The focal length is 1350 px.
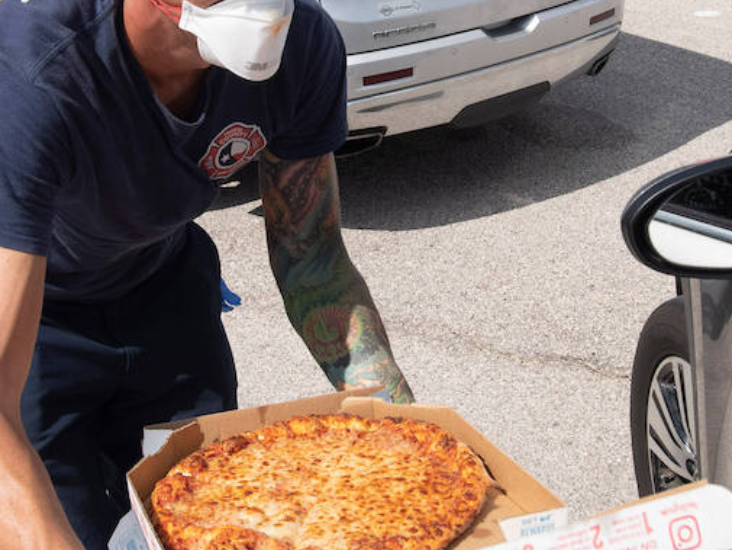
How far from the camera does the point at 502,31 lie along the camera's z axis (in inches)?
199

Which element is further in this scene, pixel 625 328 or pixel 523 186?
pixel 523 186

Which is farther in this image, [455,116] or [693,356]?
[455,116]

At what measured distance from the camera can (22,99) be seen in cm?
195

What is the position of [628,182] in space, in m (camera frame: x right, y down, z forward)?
(1.08, -0.38, 5.47)

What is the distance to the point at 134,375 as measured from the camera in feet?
7.93

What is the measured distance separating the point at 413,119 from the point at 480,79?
304mm

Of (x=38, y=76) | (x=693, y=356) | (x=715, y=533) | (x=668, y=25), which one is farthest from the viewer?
(x=668, y=25)

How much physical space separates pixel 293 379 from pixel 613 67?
129 inches

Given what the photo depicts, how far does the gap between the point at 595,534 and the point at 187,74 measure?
1005 mm

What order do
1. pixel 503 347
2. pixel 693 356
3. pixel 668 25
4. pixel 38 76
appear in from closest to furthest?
pixel 38 76 < pixel 693 356 < pixel 503 347 < pixel 668 25

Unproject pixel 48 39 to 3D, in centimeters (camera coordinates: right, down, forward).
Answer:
(-45, -34, 199)

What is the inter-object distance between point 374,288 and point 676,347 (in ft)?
6.46

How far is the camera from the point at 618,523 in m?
1.59

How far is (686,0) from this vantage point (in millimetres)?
7859

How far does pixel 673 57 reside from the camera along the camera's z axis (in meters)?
6.90

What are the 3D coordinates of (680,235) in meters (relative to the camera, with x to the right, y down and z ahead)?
(0.52, -0.06, 2.20)

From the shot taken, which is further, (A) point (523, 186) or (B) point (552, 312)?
(A) point (523, 186)

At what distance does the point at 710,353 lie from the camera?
2.53 meters

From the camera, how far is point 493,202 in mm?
5405

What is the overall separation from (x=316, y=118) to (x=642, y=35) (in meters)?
5.25

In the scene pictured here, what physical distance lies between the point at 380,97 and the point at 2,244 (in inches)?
120

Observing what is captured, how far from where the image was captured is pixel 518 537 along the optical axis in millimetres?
1716
